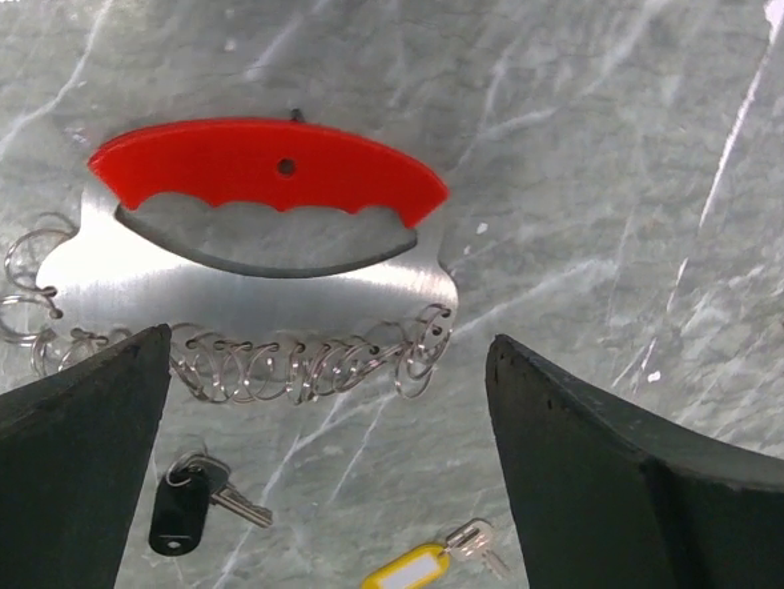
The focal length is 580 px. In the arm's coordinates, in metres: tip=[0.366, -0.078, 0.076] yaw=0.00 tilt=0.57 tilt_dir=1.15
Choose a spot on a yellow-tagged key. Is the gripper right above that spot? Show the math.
Yellow-tagged key: pixel (427, 559)
Going straight down, the gripper lands at: (288, 256)
Error right in the picture: about 0.064 m
Error up in the picture: about -0.166 m
Picture right, in the arm's axes = (cos(yaw), sin(yaw)) = (cos(0.00), sin(0.00)) = (1.000, 0.000)
Picture up, in the arm's axes = (-sin(yaw), cos(yaw)) = (0.000, 1.000)
Move = error right * picture right + error up * picture up = 0.064 * (1.000, 0.000) + (-0.166) * (0.000, 1.000) = (0.064, -0.166) m
Target = tip + move = (0.366, -0.078) + (0.064, -0.166) = (0.430, -0.244) m
Length of the move = sqrt(0.064^2 + (-0.166)^2) = 0.178 m
Lined up (within 0.02 m)? 0.178 >= 0.02, so no
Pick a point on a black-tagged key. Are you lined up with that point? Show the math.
Black-tagged key: pixel (180, 509)
Going straight down, the gripper lands at: (288, 256)
Error right in the picture: about -0.049 m
Error up in the picture: about -0.110 m
Picture right, in the arm's axes = (cos(yaw), sin(yaw)) = (cos(0.00), sin(0.00)) = (1.000, 0.000)
Picture up, in the arm's axes = (-sin(yaw), cos(yaw)) = (0.000, 1.000)
Move = error right * picture right + error up * picture up = -0.049 * (1.000, 0.000) + (-0.110) * (0.000, 1.000) = (-0.049, -0.110) m
Target = tip + move = (0.366, -0.078) + (-0.049, -0.110) = (0.317, -0.188) m
Length of the move = sqrt((-0.049)^2 + (-0.110)^2) = 0.120 m
Lined up (within 0.02 m)? 0.120 >= 0.02, so no
